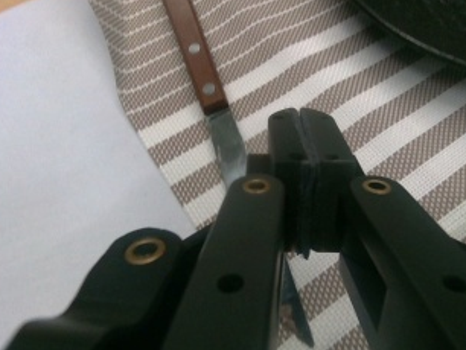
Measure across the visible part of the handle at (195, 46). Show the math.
Actual span ≈ 1.4 cm
Opposite edges: (181, 52), (207, 43)
Span in the image = sqrt((207 - 181)^2 + (52 - 43)^2) = 28 px
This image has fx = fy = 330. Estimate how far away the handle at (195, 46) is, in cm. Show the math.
Depth = focal length * actual span / span in the image = 330 * 1.4 / 28 = 16.5 cm
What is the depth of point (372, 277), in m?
0.073
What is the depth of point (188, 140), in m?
0.157
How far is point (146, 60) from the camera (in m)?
0.178
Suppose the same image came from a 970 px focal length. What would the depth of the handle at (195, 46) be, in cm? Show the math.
Depth = focal length * actual span / span in the image = 970 * 1.4 / 28 = 48.5 cm
